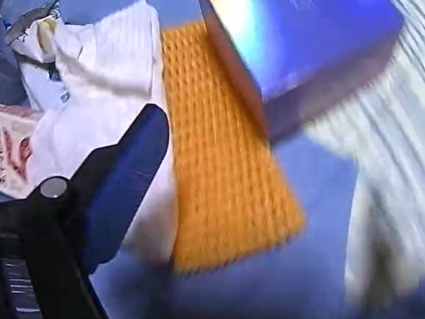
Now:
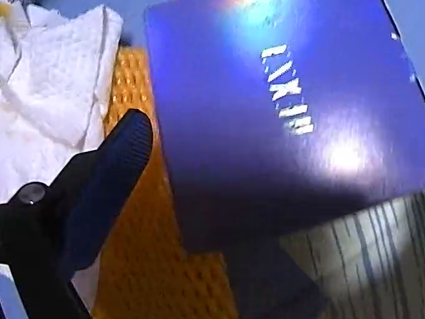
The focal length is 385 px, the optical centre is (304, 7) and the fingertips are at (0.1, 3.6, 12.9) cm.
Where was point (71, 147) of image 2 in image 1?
[141, 97]
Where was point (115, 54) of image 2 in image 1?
[159, 31]
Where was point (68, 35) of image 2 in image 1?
[125, 18]
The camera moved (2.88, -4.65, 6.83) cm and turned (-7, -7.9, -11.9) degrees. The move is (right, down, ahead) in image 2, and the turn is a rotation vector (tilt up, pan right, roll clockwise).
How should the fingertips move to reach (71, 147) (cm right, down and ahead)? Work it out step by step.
Same point in image 1: (141, 97)
Lens distortion: too large to triangulate
Estimated depth ~ 12.1 cm
Right of the camera ~ -9.0 cm
Down from the camera ~ 5.4 cm
From the fingertips = (right, down, depth) - fingertips = (-9.0, 5.4, 12.1) - (0.1, 3.6, 12.9) = (-9.1, 1.8, -0.8) cm
Between the fingers? no
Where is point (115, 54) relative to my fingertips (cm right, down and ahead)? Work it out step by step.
Same point in image 1: (159, 31)
Lens distortion: too large to triangulate
Estimated depth ~ 14.8 cm
Right of the camera ~ -8.0 cm
Down from the camera ~ 2.0 cm
From the fingertips = (right, down, depth) - fingertips = (-8.0, 2.0, 14.8) - (0.1, 3.6, 12.9) = (-8.1, -1.6, 1.9) cm
Between the fingers? no
